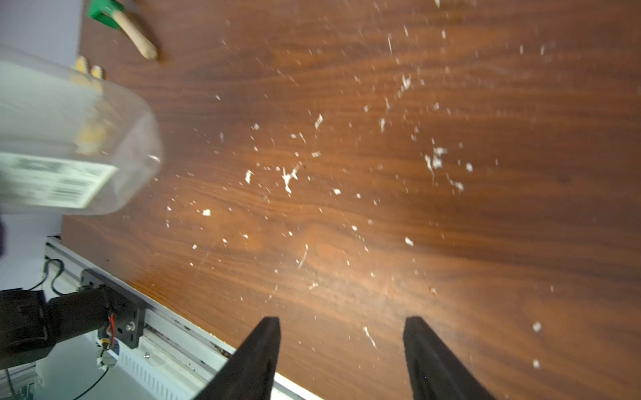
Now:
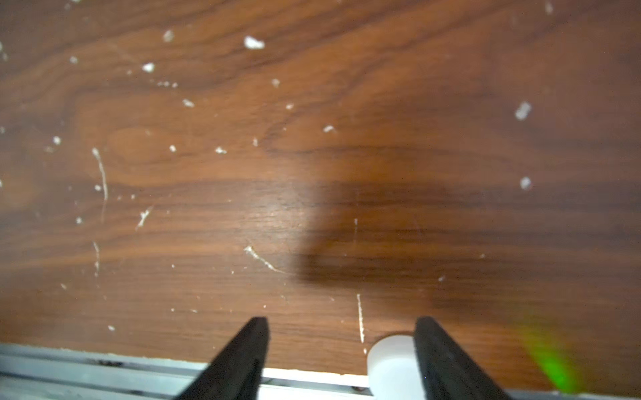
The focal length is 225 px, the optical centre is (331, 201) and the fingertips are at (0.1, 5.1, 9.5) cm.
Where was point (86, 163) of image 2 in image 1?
[299, 248]
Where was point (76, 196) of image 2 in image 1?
[282, 259]
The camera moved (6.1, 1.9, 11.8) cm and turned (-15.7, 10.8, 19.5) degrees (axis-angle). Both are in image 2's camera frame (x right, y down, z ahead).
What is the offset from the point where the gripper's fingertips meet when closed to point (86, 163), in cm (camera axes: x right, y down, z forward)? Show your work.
Same point in image 1: (299, 248)
Lens distortion: small
Corrected for the turn = (299, 248) rotated by (15.7, -10.8, -19.5) degrees = (264, 203)
Parallax in x = 264 − 86 = 178 px
Pixels from centre = 264 − 331 = -67 px
Depth = (focal length × move right − pixels from centre × move ahead) / parallax = (225 × 6.1 − (-67) × 11.8) / 178 = (1372.5 − (-790.6)) / 178 = 2163.1 / 178 = 12.2 cm
Right of the camera = (x − centre x) × depth / focal length = (86 − 331) × 12.2 / 225 = -13.3 cm
Down from the camera = (y − centre y) × depth / focal length = (163 − 201) × 12.2 / 225 = -2.1 cm
Offset = (right, down, depth) − fingertips = (-13.3, -2.1, 12.2) − (0.1, 5.1, 9.5) = (-13.4, -7.2, 2.7) cm
Between the fingers? no
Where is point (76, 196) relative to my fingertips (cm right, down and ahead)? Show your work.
Same point in image 1: (282, 259)
Lens distortion: small
Corrected for the turn = (282, 259) rotated by (15.7, -10.8, -19.5) degrees = (251, 219)
Parallax in x = 251 − 76 = 175 px
Pixels from centre = 251 − 331 = -80 px
Depth = (focal length × move right − pixels from centre × move ahead) / parallax = (225 × 6.1 − (-80) × 11.8) / 175 = (1372.5 − (-944)) / 175 = 2316.5 / 175 = 13.2 cm
Right of the camera = (x − centre x) × depth / focal length = (76 − 331) × 13.2 / 225 = -15.0 cm
Down from the camera = (y − centre y) × depth / focal length = (196 − 201) × 13.2 / 225 = -0.3 cm
Offset = (right, down, depth) − fingertips = (-15.0, -0.3, 13.2) − (0.1, 5.1, 9.5) = (-15.1, -5.4, 3.7) cm
Between the fingers? no
